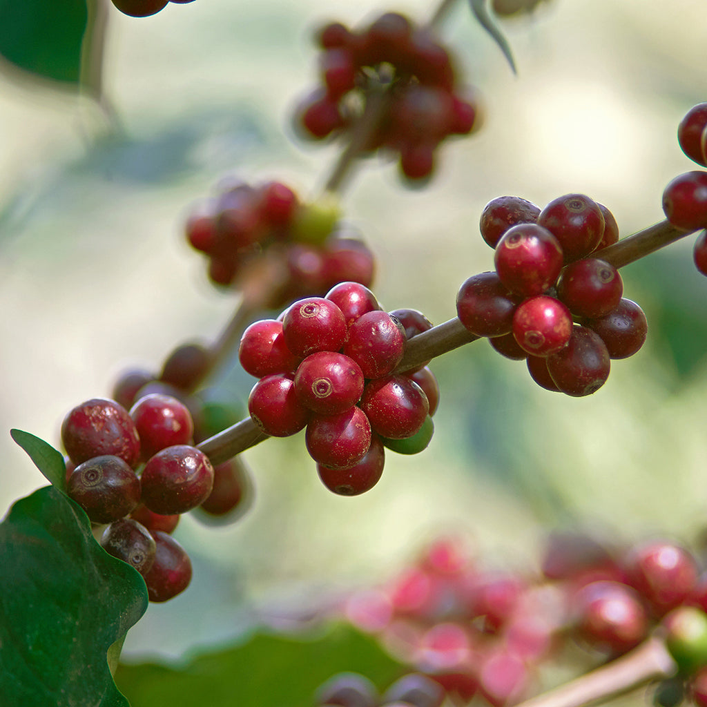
range to the green leaf at column 43, row 458:
9.6 inches
direct distance the coffee cherry at column 100, row 432–the green leaf at column 43, row 458:
0.8 inches
the cluster of coffee cherries at column 340, row 383 range from camera:
9.4 inches
camera-to-coffee cherry at column 100, row 432 distance:
10.3 inches
depth of point column 91, row 563:
9.8 inches
